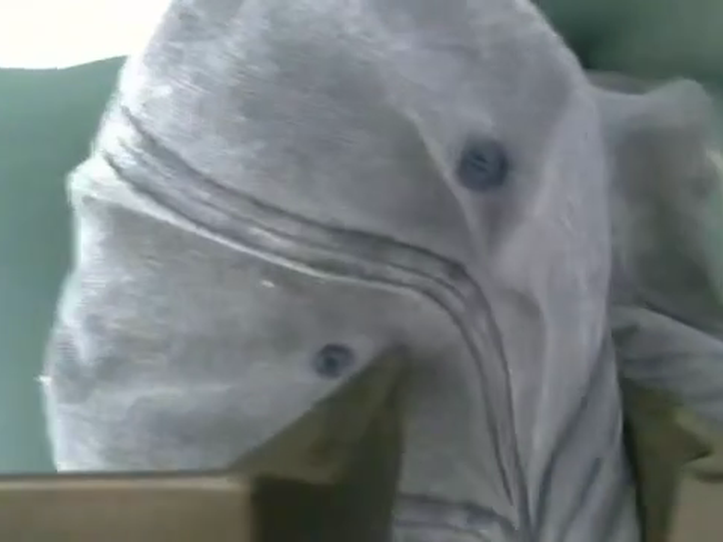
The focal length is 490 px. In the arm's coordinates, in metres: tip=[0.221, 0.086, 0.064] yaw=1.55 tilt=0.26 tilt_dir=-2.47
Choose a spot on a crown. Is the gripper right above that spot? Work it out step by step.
Crown: at (464, 347)
Going straight down, the gripper lands at: (467, 361)
Gap right in the picture ≈ 0.001 m
Gap up in the picture ≈ 0.010 m
Picture right, in the arm's axes = (cos(yaw), sin(yaw)) = (cos(1.55), sin(1.55)) = (0.021, 1.000)
Picture up, in the arm's axes = (-sin(yaw), cos(yaw)) = (-1.000, 0.021)
Move = gap right × picture right + gap up × picture up = 0.001 × (0.021, 1.000) + 0.010 × (-1.000, 0.021) = (-0.010, 0.001) m
Goal = tip + move = (0.221, 0.086) + (-0.010, 0.001) = (0.211, 0.087) m
Distance to move = √((-0.010)² + 0.001²) = 0.010 m
Lined up (within 0.02 m)? 0.010 < 0.02, so yes
